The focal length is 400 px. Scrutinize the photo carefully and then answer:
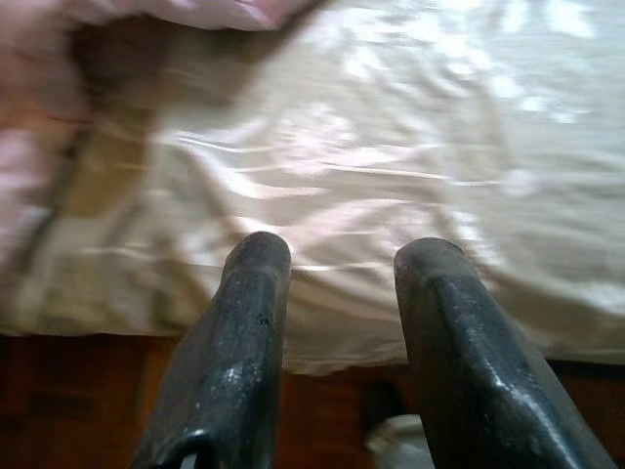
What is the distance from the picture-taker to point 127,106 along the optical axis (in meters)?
0.30

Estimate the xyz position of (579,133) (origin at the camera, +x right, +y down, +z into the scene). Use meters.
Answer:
(0.187, -0.069, 0.269)

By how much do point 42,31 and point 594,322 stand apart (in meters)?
0.40

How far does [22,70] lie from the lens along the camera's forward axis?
25.3 centimetres

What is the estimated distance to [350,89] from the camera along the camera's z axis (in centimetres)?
29.6

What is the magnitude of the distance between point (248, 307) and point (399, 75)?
27.1 centimetres

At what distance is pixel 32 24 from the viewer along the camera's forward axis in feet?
0.73

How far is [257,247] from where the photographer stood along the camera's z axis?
0.09m

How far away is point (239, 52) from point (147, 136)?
97 millimetres

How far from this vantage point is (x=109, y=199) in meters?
0.29

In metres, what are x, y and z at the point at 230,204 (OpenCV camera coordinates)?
(-0.058, -0.020, 0.281)

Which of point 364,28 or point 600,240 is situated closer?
point 600,240

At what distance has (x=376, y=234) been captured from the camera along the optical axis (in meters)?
0.27

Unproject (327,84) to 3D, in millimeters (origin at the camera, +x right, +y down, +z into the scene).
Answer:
(12, -114, 300)

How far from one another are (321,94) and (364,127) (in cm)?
4.4

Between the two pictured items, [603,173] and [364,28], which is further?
[364,28]

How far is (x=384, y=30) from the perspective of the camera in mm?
303

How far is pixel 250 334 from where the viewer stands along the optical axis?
0.199 ft

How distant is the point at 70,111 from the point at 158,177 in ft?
0.26

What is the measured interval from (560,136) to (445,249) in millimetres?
239
